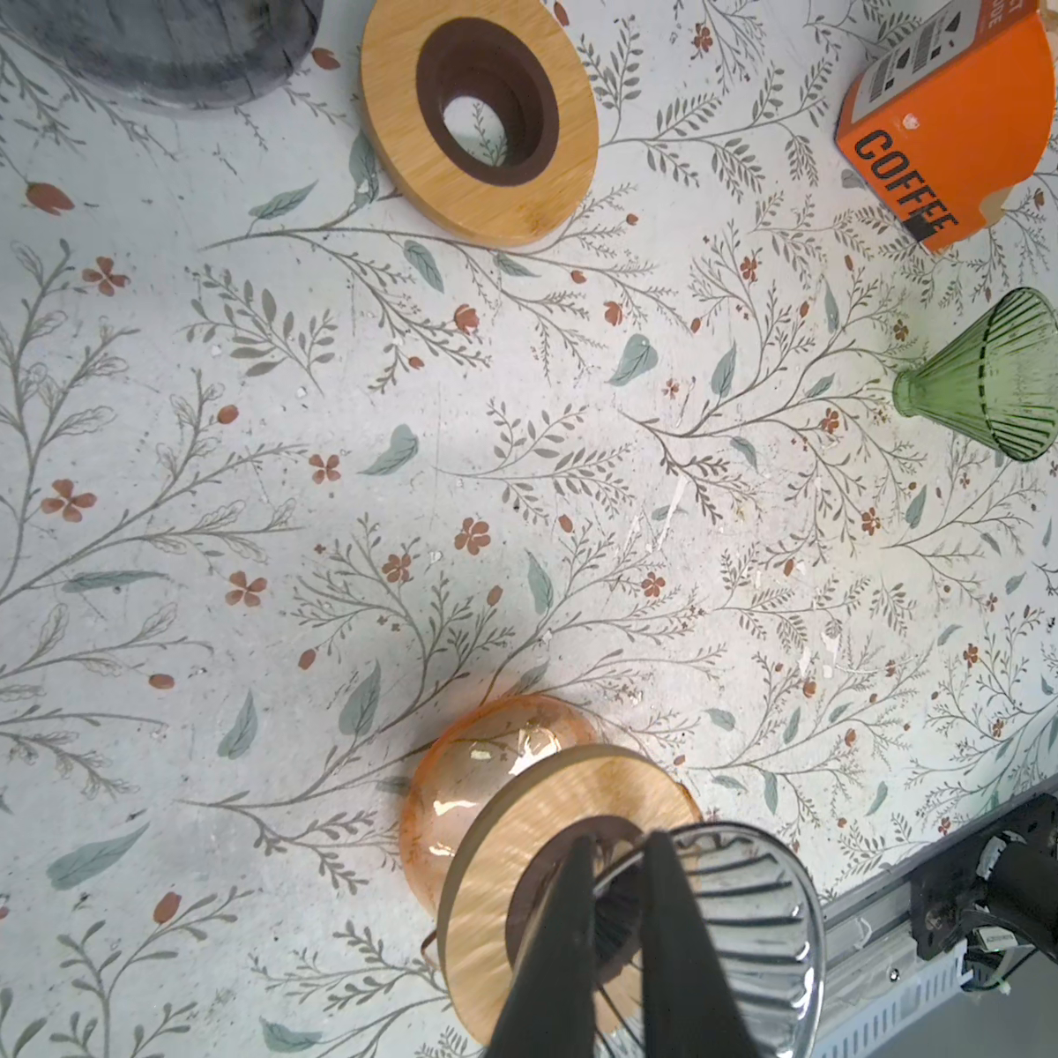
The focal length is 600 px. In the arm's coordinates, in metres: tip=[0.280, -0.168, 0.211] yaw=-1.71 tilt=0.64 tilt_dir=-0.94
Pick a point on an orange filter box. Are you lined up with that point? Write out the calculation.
Orange filter box: pixel (943, 134)
Spot straight below the gripper: (403, 634)
Gap right in the image: about 0.288 m
Gap up in the image: about 0.253 m
Image right, in the arm's axes = (cos(yaw), sin(yaw)) = (cos(-1.71), sin(-1.71)) = (-0.139, -0.990)
Image up, in the arm's axes = (-sin(yaw), cos(yaw)) = (0.990, -0.139)
Move = gap right * image right + gap up * image up = 0.288 * (-0.139, -0.990) + 0.253 * (0.990, -0.139) = (0.210, -0.320) m
Target = tip + move = (0.280, -0.168) + (0.210, -0.320) = (0.490, -0.488) m
Length of the move = sqrt(0.210^2 + (-0.320)^2) = 0.383 m
Lined up (within 0.02 m)? 0.383 >= 0.02, so no
